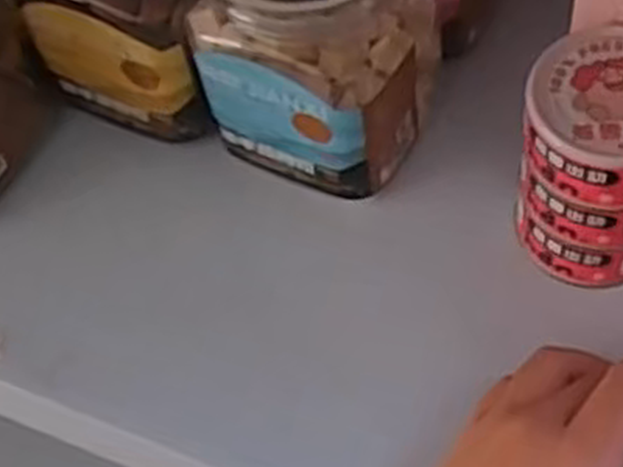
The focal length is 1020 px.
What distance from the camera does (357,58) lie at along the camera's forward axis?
0.428 metres

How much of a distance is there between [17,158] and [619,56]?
284mm

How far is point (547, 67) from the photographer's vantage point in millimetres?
385

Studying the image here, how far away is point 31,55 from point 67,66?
2.1 cm

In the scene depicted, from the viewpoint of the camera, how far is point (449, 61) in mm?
482

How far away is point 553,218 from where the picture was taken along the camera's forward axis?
1.333 feet

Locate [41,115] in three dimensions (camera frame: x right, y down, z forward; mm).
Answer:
(-130, -57, 501)

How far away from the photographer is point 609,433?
348mm

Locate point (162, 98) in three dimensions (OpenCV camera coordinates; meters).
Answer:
(-0.067, -0.061, 0.462)

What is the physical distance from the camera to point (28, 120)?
1.625 feet

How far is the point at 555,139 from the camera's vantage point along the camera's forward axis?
371mm

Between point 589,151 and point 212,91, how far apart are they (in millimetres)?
168

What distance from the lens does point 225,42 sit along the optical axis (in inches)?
16.33

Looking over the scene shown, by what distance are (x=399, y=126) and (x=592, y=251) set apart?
0.331ft

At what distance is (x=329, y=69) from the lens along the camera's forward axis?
1.387 feet

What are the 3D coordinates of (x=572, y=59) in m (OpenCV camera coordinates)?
(0.100, -0.067, 0.385)
